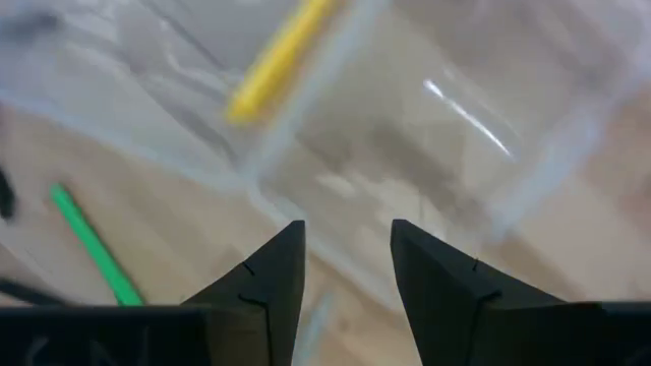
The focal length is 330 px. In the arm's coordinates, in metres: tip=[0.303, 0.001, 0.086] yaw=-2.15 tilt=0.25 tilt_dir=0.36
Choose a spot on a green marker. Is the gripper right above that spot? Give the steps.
Green marker: at (127, 296)
Where the gripper would land: (374, 182)
Error right in the image ≈ -0.174 m
Error up in the image ≈ -0.091 m
Image right, in the arm's axes = (cos(yaw), sin(yaw)) = (cos(-2.15), sin(-2.15)) = (-0.547, -0.837)
Image up, in the arm's axes = (-sin(yaw), cos(yaw)) = (0.837, -0.547)
Move = error right × image right + error up × image up = -0.174 × (-0.547, -0.837) + (-0.091) × (0.837, -0.547) = (0.019, 0.195) m
New position = tip + move = (0.303, 0.001) + (0.019, 0.195) = (0.322, 0.196) m
Length of the move = √(0.019² + 0.195²) = 0.196 m
Lined up (within 0.02 m)? 0.196 ≥ 0.02, so no
